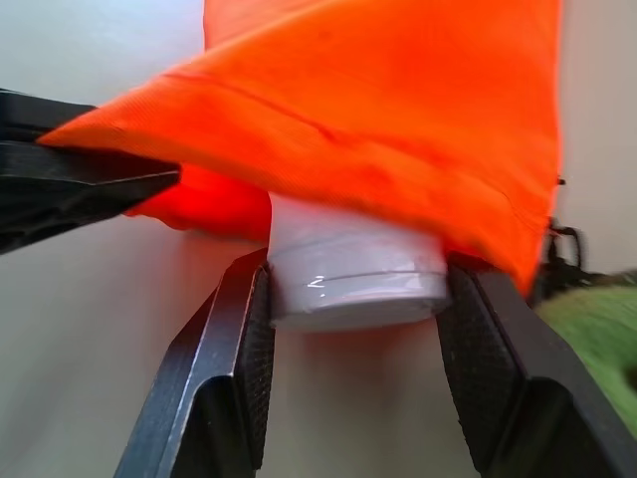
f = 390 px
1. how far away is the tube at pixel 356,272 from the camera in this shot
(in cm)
7.4
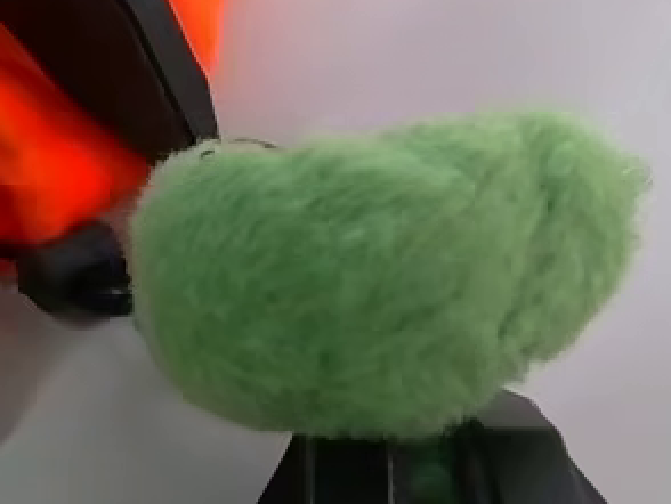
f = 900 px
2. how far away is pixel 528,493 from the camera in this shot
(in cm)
6.6
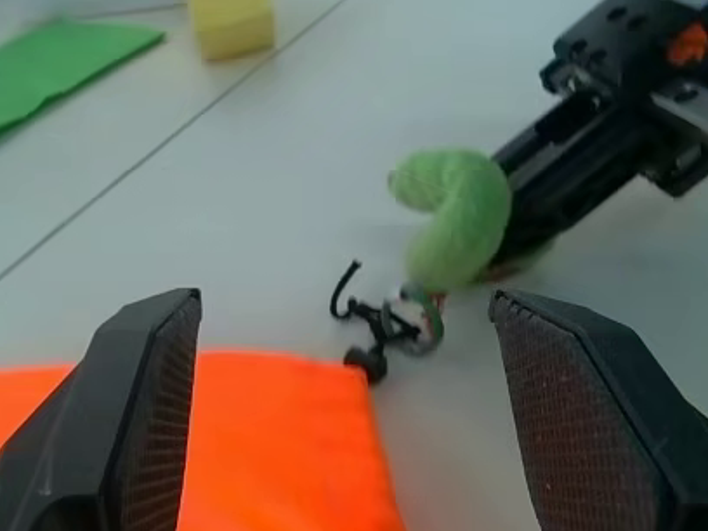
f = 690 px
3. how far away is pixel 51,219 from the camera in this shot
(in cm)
31.8
